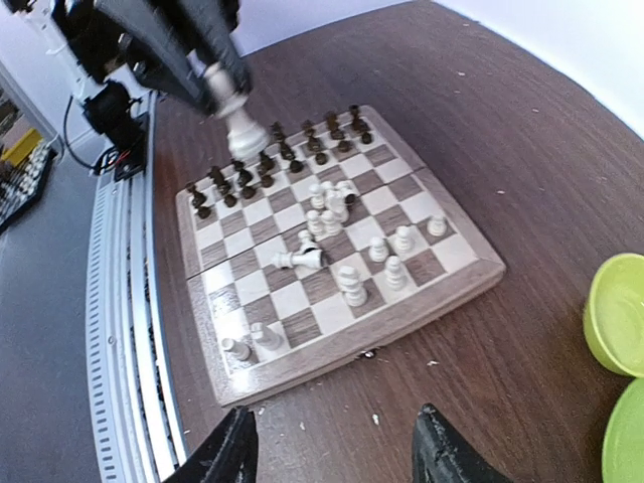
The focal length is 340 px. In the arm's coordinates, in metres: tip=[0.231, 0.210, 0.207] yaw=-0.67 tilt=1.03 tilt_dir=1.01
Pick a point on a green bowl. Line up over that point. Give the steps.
Green bowl: at (614, 316)
Spot straight below the gripper: (374, 436)
Gap right in the picture ≈ 0.241 m
Gap up in the picture ≈ 0.066 m
Picture right, in the arm's axes = (cos(yaw), sin(yaw)) = (cos(-0.67), sin(-0.67)) = (0.784, -0.621)
Picture up, in the arm's axes = (-sin(yaw), cos(yaw)) = (0.621, 0.784)
Move = gap right · picture right + gap up · picture up = 0.241 · (0.784, -0.621) + 0.066 · (0.621, 0.784) = (0.230, -0.098) m
New position = tip + move = (0.231, 0.210) + (0.230, -0.098) = (0.461, 0.112) m
Distance to move = √(0.230² + (-0.098)²) = 0.250 m
Lined up before moving (within 0.02 m)? 0.250 ≥ 0.02, so no
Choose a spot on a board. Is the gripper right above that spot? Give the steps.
Board: at (237, 291)
Spot straight below the gripper: (374, 436)
Gap right in the picture ≈ -0.122 m
Gap up in the picture ≈ 0.137 m
Picture right, in the arm's axes = (cos(yaw), sin(yaw)) = (cos(-0.67), sin(-0.67)) = (0.784, -0.621)
Picture up, in the arm's axes = (-sin(yaw), cos(yaw)) = (0.621, 0.784)
Move = gap right · picture right + gap up · picture up = -0.122 · (0.784, -0.621) + 0.137 · (0.621, 0.784) = (-0.011, 0.183) m
New position = tip + move = (0.231, 0.210) + (-0.011, 0.183) = (0.220, 0.393) m
Distance to move = √((-0.011)² + 0.183²) = 0.183 m
Lined up (within 0.02 m)? 0.183 ≥ 0.02, so no
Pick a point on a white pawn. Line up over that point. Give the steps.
White pawn: at (394, 274)
Spot straight below the gripper: (374, 436)
Gap right in the picture ≈ 0.029 m
Gap up in the picture ≈ 0.130 m
Picture right, in the arm's axes = (cos(yaw), sin(yaw)) = (cos(-0.67), sin(-0.67)) = (0.784, -0.621)
Picture up, in the arm's axes = (-sin(yaw), cos(yaw)) = (0.621, 0.784)
Move = gap right · picture right + gap up · picture up = 0.029 · (0.784, -0.621) + 0.130 · (0.621, 0.784) = (0.103, 0.084) m
New position = tip + move = (0.231, 0.210) + (0.103, 0.084) = (0.334, 0.294) m
Distance to move = √(0.103² + 0.084²) = 0.133 m
Lined up before moving (within 0.02 m)? 0.133 ≥ 0.02, so no
